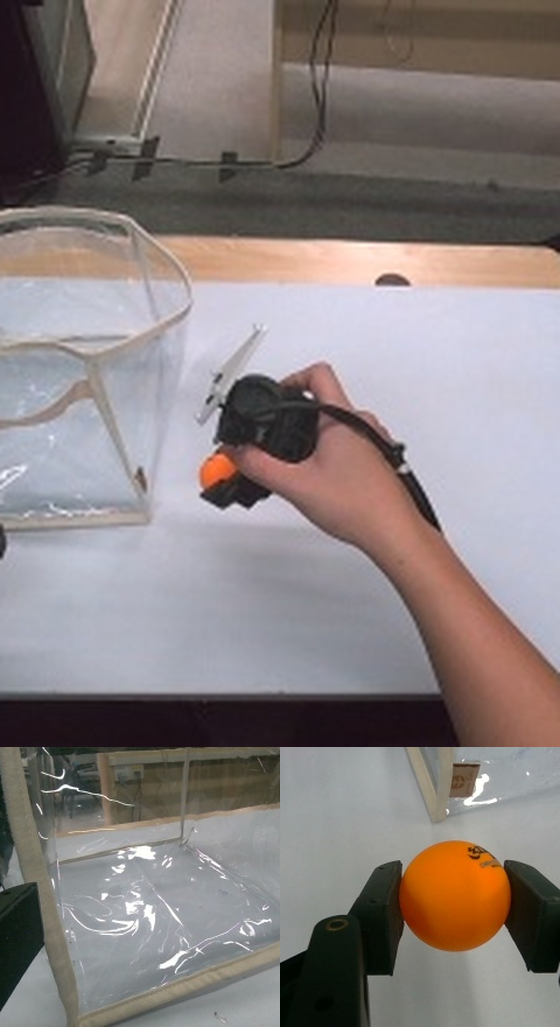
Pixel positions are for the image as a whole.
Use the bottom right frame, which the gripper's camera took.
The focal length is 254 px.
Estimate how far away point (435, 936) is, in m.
0.094
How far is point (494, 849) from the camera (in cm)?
20.3
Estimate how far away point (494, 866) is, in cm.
9.6
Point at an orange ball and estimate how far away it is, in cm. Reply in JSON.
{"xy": [455, 895], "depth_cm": 8.9}
